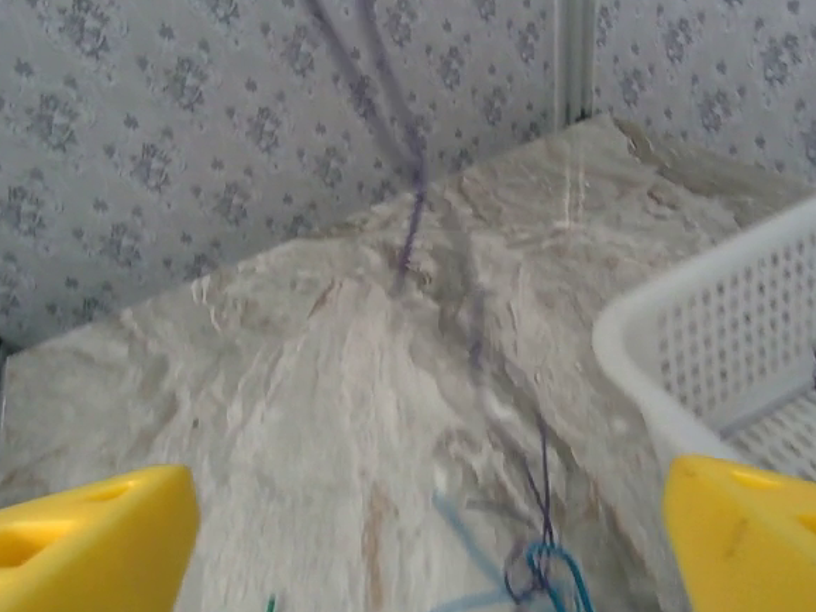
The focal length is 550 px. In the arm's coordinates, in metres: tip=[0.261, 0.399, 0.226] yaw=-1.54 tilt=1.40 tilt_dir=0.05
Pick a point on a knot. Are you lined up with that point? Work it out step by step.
Knot: at (541, 567)
Where the gripper would land if it went straight down: below the image
Gap right in the image ≈ 0.031 m
Gap up in the image ≈ 0.087 m
Image right, in the arm's axes = (cos(yaw), sin(yaw)) = (cos(-1.54), sin(-1.54)) = (0.031, -1.000)
Image up, in the arm's axes = (-sin(yaw), cos(yaw)) = (1.000, 0.031)
Move = gap right × image right + gap up × image up = 0.031 × (0.031, -1.000) + 0.087 × (1.000, 0.031) = (0.088, -0.028) m
Target = tip + move = (0.261, 0.399) + (0.088, -0.028) = (0.349, 0.371) m
Length of the move = √(0.088² + (-0.028)²) = 0.092 m
Lined up (within 0.02 m)? 0.092 ≥ 0.02, so no
